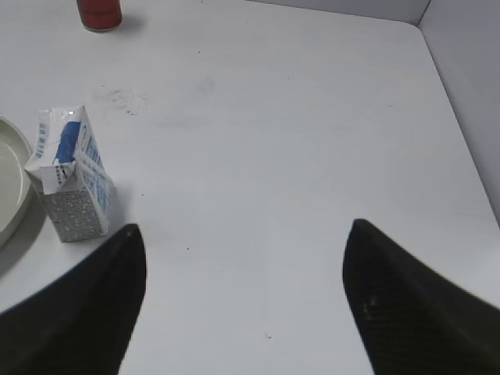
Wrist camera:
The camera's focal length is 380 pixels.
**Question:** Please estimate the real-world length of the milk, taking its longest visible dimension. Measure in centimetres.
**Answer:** Roughly 11.9 cm

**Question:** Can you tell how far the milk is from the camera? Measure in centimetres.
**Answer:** Roughly 29.0 cm

